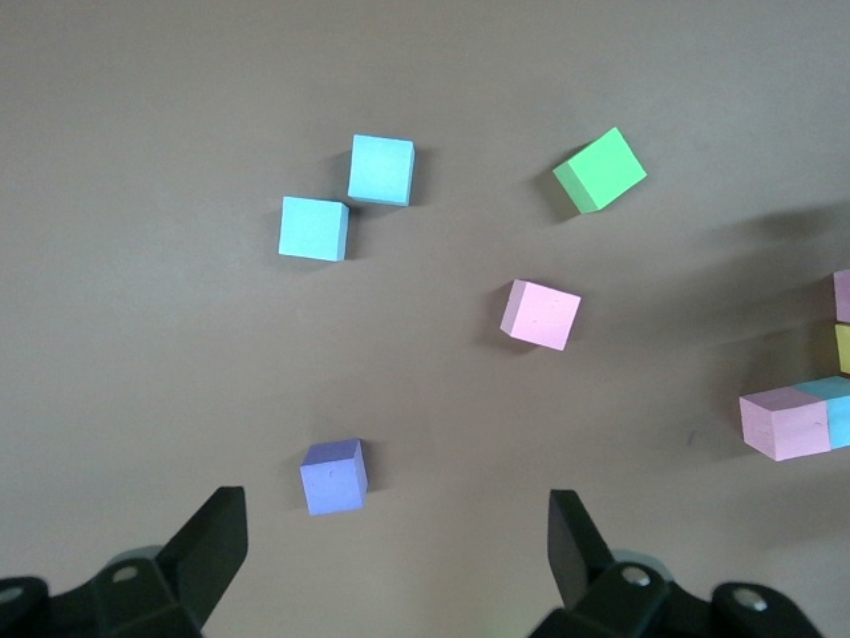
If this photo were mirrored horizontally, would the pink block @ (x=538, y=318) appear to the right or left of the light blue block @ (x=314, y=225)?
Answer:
left
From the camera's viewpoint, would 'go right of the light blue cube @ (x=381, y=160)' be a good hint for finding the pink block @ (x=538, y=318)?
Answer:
yes
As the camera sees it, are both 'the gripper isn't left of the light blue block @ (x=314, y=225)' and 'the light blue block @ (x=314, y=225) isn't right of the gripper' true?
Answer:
yes
